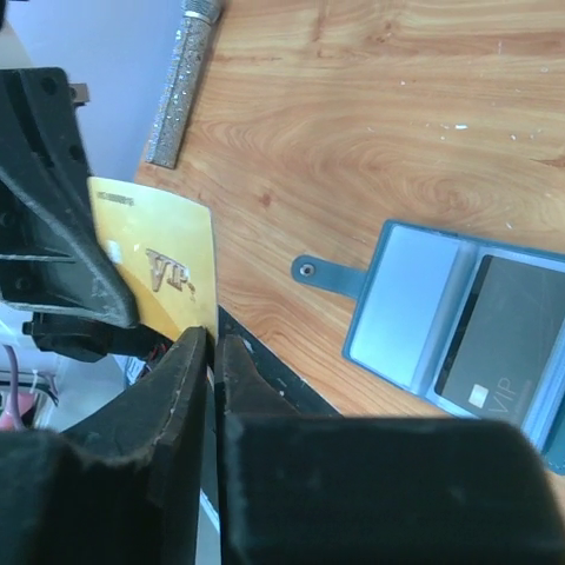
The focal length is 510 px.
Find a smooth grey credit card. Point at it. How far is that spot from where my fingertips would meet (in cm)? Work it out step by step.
Where the fingertips would meet: at (212, 341), depth: about 14.9 cm
Smooth grey credit card: at (517, 306), depth: about 26.3 cm
Forward = object depth - fingertip depth = 26.3 - 14.9 = 11.4 cm
Right of the fingertips: about 15.5 cm
Down from the fingertips: about -0.4 cm
Distance = sqrt(forward^2 + right^2 + down^2) = sqrt(11.4^2 + 15.5^2 + (-0.4)^2) = 19.2 cm
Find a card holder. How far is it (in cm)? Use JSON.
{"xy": [485, 314], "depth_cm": 27.7}
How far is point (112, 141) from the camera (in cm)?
79.5
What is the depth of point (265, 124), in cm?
51.1
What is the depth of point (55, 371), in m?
0.861
